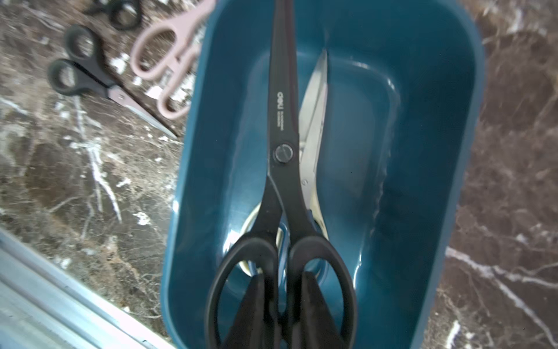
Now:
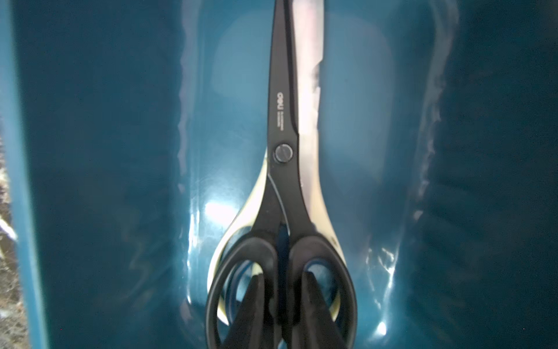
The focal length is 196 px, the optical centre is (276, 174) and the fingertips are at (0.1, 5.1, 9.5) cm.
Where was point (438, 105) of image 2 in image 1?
[390, 146]
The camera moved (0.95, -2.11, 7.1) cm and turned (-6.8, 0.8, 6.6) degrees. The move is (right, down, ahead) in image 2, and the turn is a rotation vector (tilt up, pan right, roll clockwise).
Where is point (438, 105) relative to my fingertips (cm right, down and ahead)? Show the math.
In image 1: (390, 146)
Lens distortion: small
Without the rotation = (390, 146) rotated by (6.8, -0.8, -6.6) degrees = (384, 109)
Parallax in x = 384 - 438 = -54 px
Pixels from centre = 384 - 276 = 108 px
Depth = (focal length * move right - pixels from centre * move ahead) / parallax = (196 * 0.95 - 108 * 7.1) / (-54) = (186.2 - 766.8) / (-54) = -580.6 / (-54) = 10.8 cm
Right of the camera: about 9.0 cm
Down from the camera: about -3.6 cm
From the fingertips = (right, down, depth) - fingertips = (9.0, -3.6, 10.8) - (0.1, 5.1, 9.5) = (8.9, -8.7, 1.3) cm
Between the fingers? no
